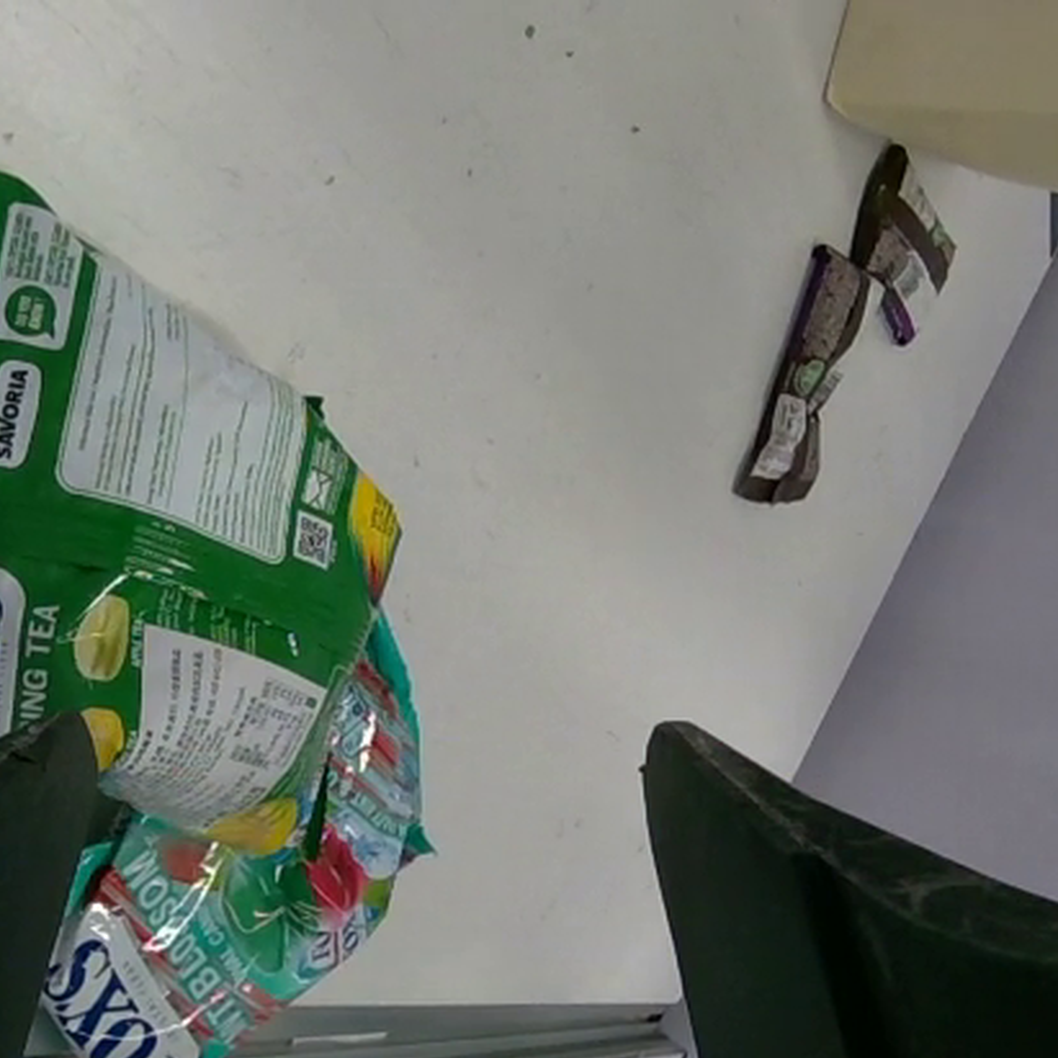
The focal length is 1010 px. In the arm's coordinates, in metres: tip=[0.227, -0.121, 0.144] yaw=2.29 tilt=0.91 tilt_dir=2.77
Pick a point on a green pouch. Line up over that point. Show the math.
Green pouch: at (114, 606)
Going straight down, the gripper lands at: (66, 582)
Error right in the image ≈ 0.008 m
Error up in the image ≈ -0.007 m
Image right, in the arm's axes = (cos(yaw), sin(yaw)) = (cos(2.29), sin(2.29)) = (-0.659, 0.752)
Image up, in the arm's axes = (-sin(yaw), cos(yaw)) = (-0.752, -0.659)
Move = error right × image right + error up × image up = 0.008 × (-0.659, 0.752) + (-0.007) × (-0.752, -0.659) = (0.000, 0.011) m
New position = tip + move = (0.227, -0.121) + (0.000, 0.011) = (0.227, -0.110) m
Distance to move = √(0.000² + 0.011²) = 0.011 m
Lined up already (within 0.02 m)? 0.011 < 0.02, so yes
